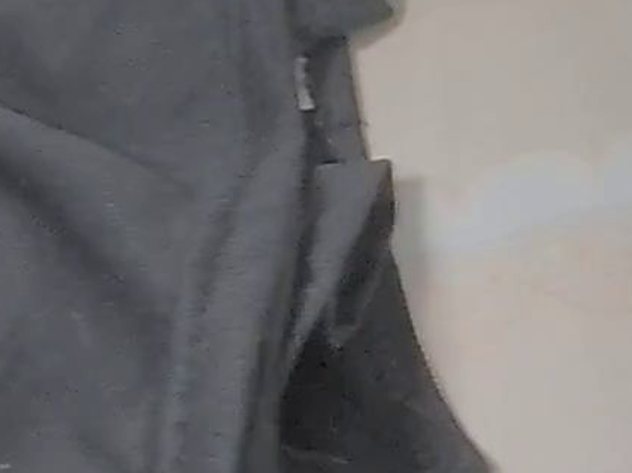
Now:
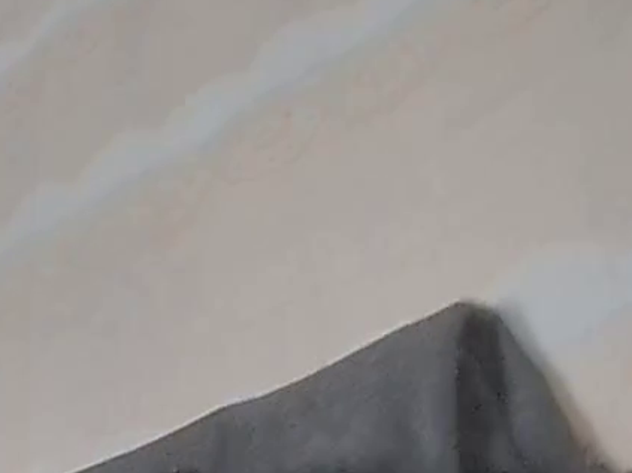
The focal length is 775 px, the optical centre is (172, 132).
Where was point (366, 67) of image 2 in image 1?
out of view
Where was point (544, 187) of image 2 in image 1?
out of view
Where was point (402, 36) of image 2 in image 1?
out of view
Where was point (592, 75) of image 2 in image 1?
out of view
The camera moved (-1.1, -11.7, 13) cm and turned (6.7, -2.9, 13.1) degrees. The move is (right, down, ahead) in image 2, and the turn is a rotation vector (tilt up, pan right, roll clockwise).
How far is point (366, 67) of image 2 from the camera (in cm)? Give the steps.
Same point in image 1: out of view, so can't triangulate
Depth by eye ≈ 15.5 cm
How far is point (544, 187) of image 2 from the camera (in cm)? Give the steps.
Same point in image 1: out of view, so can't triangulate
Depth by eye ≈ 11.8 cm
